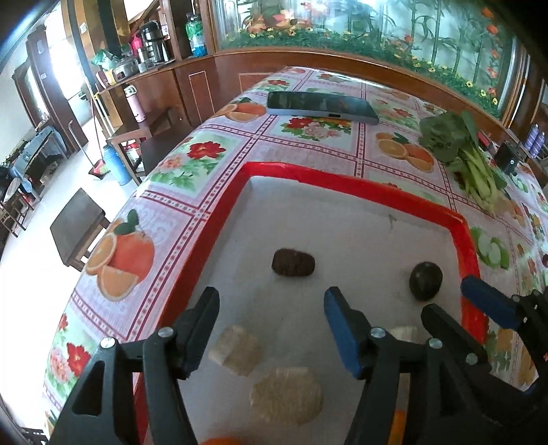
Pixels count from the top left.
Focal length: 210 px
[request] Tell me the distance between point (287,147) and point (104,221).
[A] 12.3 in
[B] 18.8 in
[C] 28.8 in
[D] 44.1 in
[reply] C
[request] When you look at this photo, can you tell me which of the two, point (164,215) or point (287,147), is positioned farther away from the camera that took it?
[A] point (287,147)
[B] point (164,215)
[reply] A
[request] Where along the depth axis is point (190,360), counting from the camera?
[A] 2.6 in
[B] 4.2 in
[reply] A
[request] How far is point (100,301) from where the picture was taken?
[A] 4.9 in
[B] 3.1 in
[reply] A
